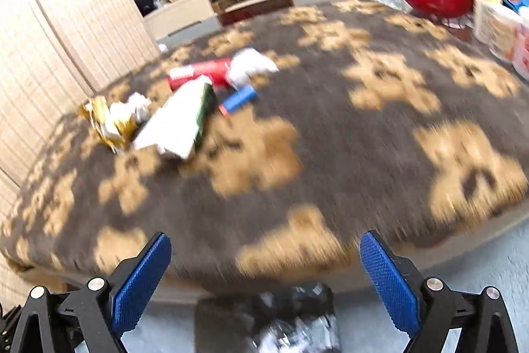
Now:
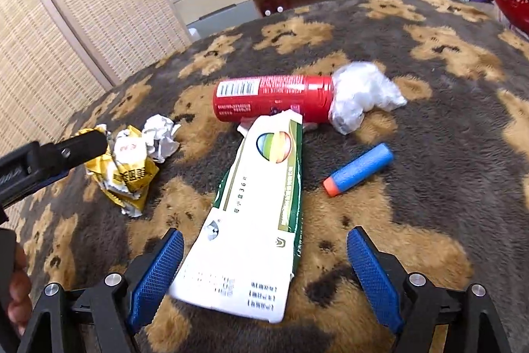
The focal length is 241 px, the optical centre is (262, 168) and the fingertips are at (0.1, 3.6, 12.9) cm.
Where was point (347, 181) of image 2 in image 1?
[231, 106]
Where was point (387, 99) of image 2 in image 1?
[265, 69]
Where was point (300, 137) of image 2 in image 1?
[208, 88]
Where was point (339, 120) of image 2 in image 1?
[232, 80]
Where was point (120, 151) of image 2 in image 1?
[113, 110]
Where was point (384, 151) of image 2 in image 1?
[251, 89]
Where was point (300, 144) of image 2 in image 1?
[207, 90]
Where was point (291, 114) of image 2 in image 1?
[205, 79]
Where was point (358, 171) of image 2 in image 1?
[238, 101]
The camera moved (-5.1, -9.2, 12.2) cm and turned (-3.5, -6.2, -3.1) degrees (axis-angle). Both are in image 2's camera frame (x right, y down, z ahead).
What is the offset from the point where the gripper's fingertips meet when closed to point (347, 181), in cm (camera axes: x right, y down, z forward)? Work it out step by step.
Match in image 1: (231, 106)
Lens distortion: small
Without the rotation = (231, 106) rotated by (3.5, 6.2, 3.1) degrees = (261, 90)
Disparity in y = 90 - 181 = -91 px
Pixels from centre = 90 - 168 = -78 px
Depth = (focal length * move down - pixels from centre * move ahead) / disparity = (241 * (-9.2) - (-78) * 12.2) / (-91) = (-2217.2 - (-951.6)) / (-91) = -1265.6 / (-91) = 13.9 cm
Right of the camera ≈ 5.1 cm
Down from the camera ≈ 0.8 cm
Offset = (right, down, depth) - fingertips = (5.1, 0.8, 13.9) - (0.1, 3.6, 12.9) = (5.0, -2.8, 1.0) cm
Between the fingers? no
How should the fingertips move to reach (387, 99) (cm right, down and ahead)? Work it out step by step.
Match in image 1: (265, 69)
Lens distortion: too large to triangulate
Depth ≈ 15.2 cm
Right of the camera ≈ 9.0 cm
Down from the camera ≈ -5.0 cm
Offset = (right, down, depth) - fingertips = (9.0, -5.0, 15.2) - (0.1, 3.6, 12.9) = (8.9, -8.6, 2.3) cm
Between the fingers? no
